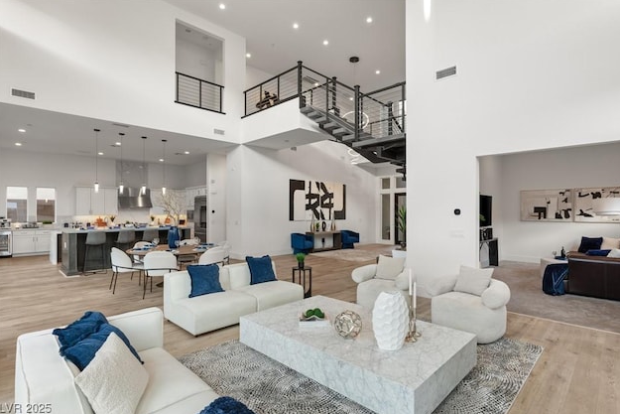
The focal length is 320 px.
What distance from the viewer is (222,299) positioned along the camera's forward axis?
153 inches

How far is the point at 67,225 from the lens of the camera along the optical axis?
9.58 meters

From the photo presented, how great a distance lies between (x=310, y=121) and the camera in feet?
24.9

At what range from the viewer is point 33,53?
5.79 meters

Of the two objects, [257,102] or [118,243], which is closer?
[118,243]

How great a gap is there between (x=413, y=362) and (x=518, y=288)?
480 centimetres

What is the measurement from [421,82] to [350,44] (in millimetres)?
4504

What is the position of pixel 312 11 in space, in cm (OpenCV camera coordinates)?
(7, -468, 769)

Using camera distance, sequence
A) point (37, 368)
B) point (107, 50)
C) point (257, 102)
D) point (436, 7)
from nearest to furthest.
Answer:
1. point (37, 368)
2. point (436, 7)
3. point (107, 50)
4. point (257, 102)

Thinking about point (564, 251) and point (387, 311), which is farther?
point (564, 251)

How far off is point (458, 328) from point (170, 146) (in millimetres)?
8651

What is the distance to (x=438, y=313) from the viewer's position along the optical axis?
374cm

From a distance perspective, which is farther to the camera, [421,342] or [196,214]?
[196,214]

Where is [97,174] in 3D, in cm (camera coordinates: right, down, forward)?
(-748, -115, 1135)

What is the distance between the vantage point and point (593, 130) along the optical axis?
3928 mm

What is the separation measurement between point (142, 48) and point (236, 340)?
22.4 feet

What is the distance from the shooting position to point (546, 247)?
8268 millimetres

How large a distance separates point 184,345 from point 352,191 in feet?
34.2

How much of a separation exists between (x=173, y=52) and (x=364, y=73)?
6186mm

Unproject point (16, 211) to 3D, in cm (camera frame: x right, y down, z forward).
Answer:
(-927, 16, 1019)

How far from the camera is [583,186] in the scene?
7.70 m

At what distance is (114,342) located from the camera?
1.79 meters

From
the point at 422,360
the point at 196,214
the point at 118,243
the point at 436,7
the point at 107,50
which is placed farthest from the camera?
the point at 196,214
